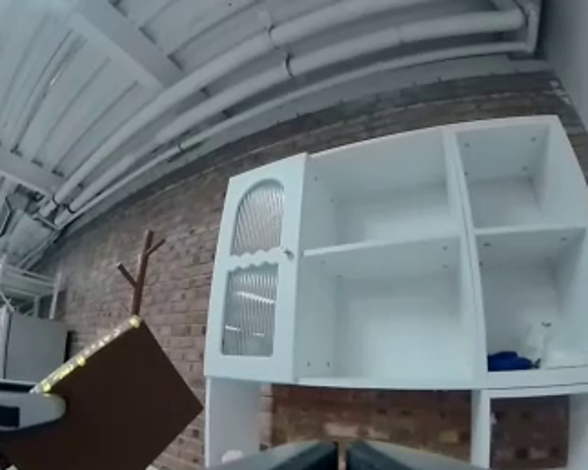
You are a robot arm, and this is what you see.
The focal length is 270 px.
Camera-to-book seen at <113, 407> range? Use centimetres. 25.1 centimetres
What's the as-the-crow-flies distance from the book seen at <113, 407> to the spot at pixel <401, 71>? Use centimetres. 163.7 centimetres
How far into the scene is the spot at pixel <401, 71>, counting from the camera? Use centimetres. 129.3 centimetres
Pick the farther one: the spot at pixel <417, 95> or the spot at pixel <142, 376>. the spot at pixel <417, 95>
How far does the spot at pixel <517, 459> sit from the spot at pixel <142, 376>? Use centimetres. 91.7 centimetres
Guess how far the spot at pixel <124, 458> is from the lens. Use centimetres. 23.5 centimetres
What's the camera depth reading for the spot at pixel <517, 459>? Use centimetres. 42.4 centimetres
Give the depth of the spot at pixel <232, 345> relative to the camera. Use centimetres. 68.9 centimetres
